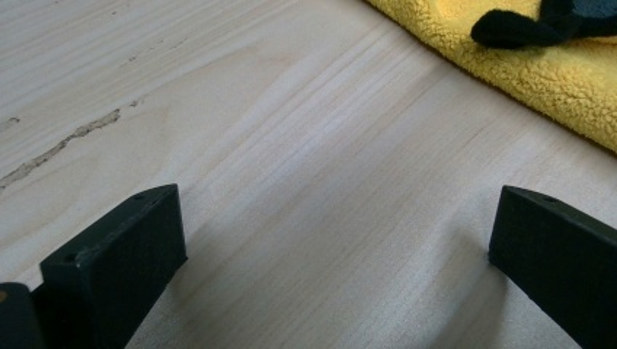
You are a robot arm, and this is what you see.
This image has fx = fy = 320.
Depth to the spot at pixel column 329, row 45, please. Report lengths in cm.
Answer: roughly 13.6 cm
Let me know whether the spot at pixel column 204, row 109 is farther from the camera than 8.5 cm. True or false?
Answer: true
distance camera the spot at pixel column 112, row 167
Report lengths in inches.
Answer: roughly 4.3 in
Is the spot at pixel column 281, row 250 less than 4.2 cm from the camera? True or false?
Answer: false
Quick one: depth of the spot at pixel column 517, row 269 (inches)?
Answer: roughly 3.0 in
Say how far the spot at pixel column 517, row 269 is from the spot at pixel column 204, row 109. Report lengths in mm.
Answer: roughly 111 mm
